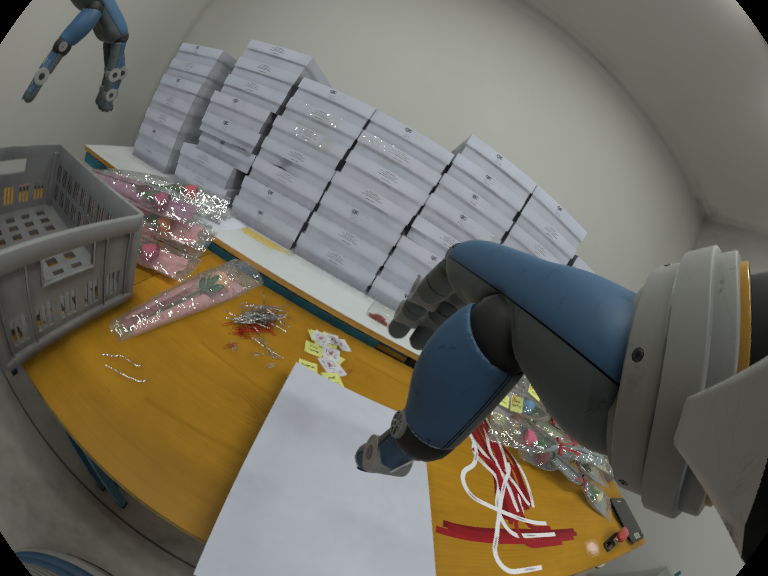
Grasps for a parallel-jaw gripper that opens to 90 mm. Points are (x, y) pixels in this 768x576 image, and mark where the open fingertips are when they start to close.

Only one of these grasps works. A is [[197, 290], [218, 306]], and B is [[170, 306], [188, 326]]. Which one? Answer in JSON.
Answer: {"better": "B", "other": "slips"}

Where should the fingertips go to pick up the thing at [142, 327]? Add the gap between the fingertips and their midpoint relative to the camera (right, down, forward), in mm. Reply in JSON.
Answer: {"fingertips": [[155, 311], [178, 331]], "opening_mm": 65, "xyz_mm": [-383, 58, 374]}

